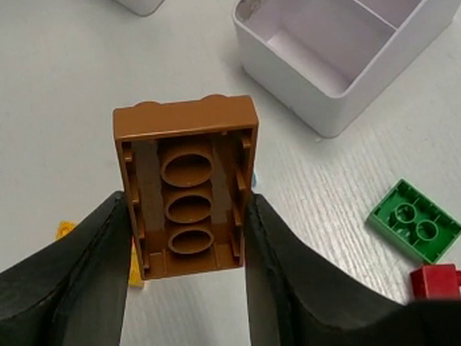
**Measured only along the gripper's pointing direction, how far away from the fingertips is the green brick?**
Around 9 centimeters

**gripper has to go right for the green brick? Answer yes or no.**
Yes

